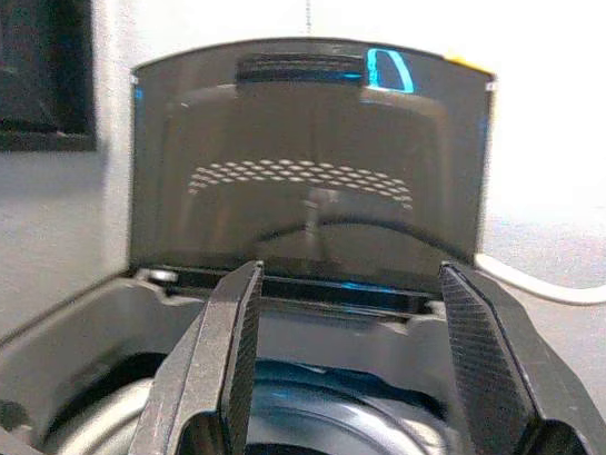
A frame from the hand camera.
What distance is pixel (378, 340) from the camera at?
A) 93.4 cm
B) 173.0 cm
C) 27.2 cm
D) 50.4 cm
-> D) 50.4 cm
What distance is pixel (368, 284) from the camera at?
A) 30.3 cm
B) 51.9 cm
-> B) 51.9 cm
What distance is pixel (296, 161) from the camera at?
A) 24.2 cm
B) 76.2 cm
C) 35.5 cm
D) 52.0 cm
-> D) 52.0 cm
What distance is pixel (331, 110) from the camera at?
A) 15.9 cm
B) 8.9 cm
C) 50.5 cm
D) 28.3 cm
-> C) 50.5 cm
What distance is pixel (446, 195) from the camera at?
A) 49.0 cm
B) 99.6 cm
C) 24.1 cm
-> A) 49.0 cm
What distance is pixel (355, 83) from the camera at?
A) 49.7 cm
B) 30.2 cm
C) 81.7 cm
D) 134.2 cm
-> A) 49.7 cm
